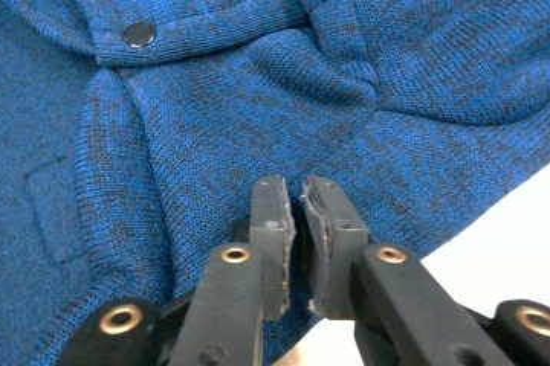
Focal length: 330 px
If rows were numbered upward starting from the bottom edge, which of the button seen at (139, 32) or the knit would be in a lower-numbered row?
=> the knit
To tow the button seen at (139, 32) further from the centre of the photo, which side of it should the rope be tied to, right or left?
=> left
